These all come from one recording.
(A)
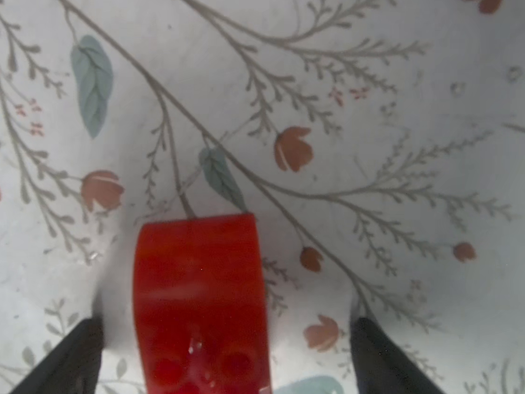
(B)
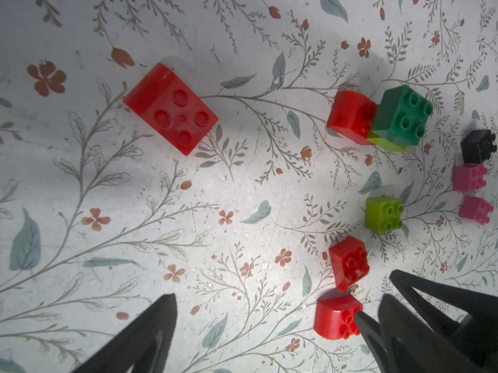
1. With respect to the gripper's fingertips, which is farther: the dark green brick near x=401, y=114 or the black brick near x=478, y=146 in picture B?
The black brick.
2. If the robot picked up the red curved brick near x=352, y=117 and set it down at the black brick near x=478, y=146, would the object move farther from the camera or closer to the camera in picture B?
Farther.
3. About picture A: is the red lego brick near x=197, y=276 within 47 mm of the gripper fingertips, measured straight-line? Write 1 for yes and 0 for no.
1
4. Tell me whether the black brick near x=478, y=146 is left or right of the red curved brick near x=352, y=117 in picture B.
Right.
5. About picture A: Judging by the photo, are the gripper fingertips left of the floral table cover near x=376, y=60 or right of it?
Left.
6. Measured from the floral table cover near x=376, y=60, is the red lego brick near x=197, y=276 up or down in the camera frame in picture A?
Down.
